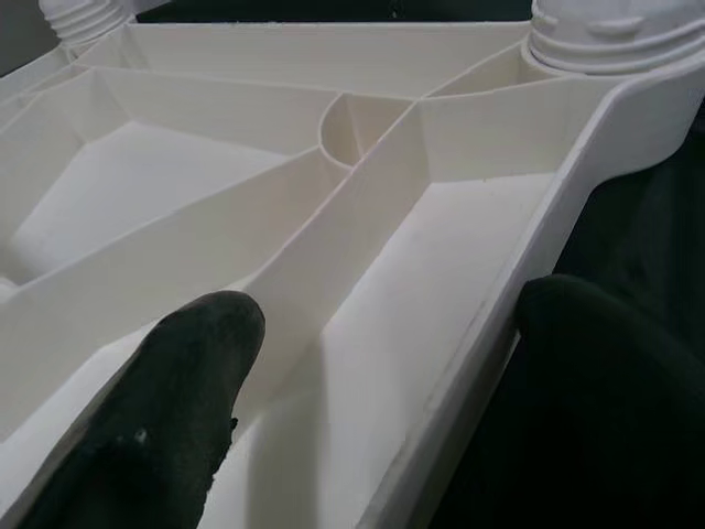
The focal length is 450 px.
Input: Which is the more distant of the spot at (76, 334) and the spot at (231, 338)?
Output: The spot at (76, 334) is farther.
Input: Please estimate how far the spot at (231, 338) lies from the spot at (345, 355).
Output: Somewhere around 5.0 centimetres.
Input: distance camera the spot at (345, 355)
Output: The camera is 12.6 centimetres from the spot at (345, 355).
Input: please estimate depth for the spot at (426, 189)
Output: Close to 16.7 centimetres.
